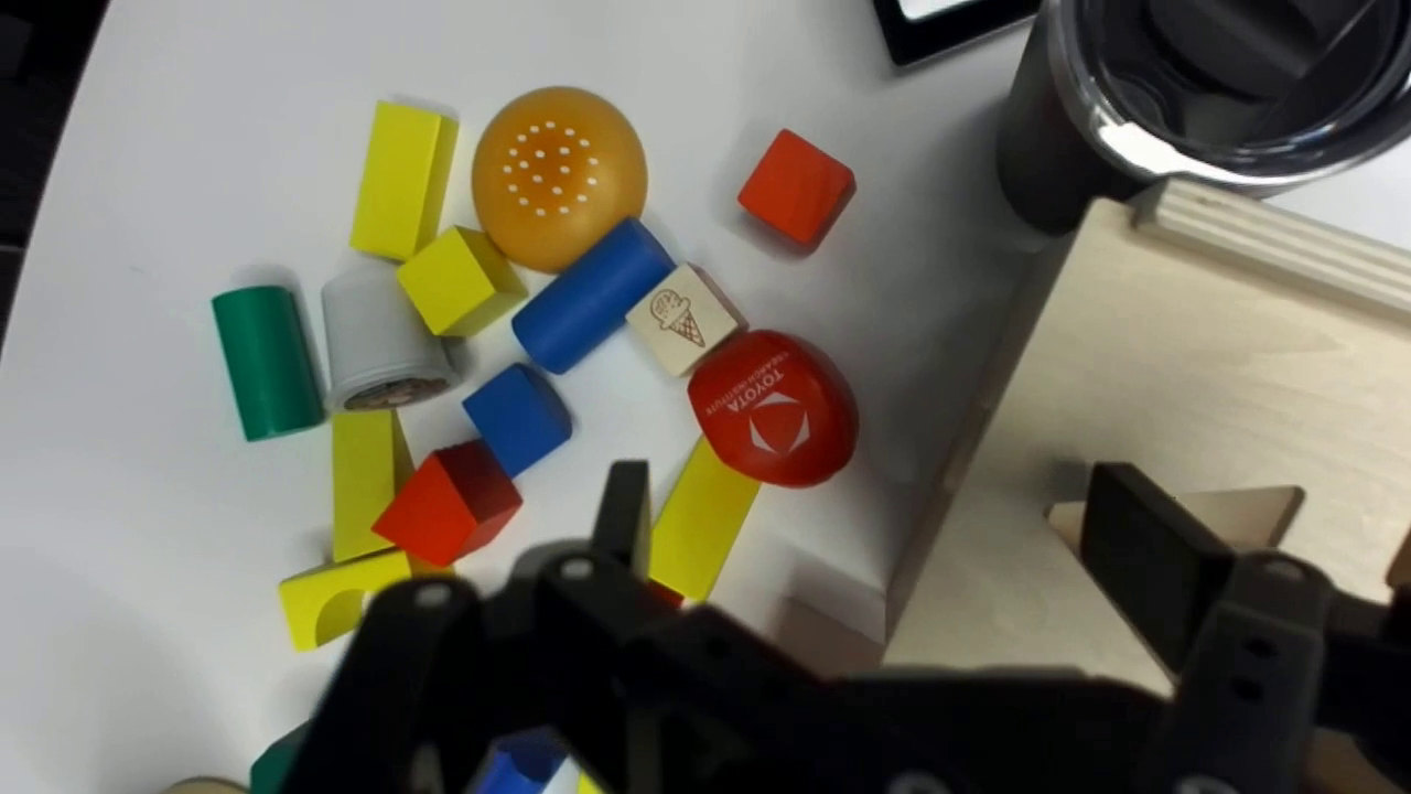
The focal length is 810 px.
What depth would a depth sensor at the camera report for the orange dome at (560, 158)? I need it in mm. A rough figure will do. -> 293 millimeters
Before I do anything, I need to know how wide the orange dome at (560, 158) is. I need it in mm. A rough figure will do. -> 68 millimeters
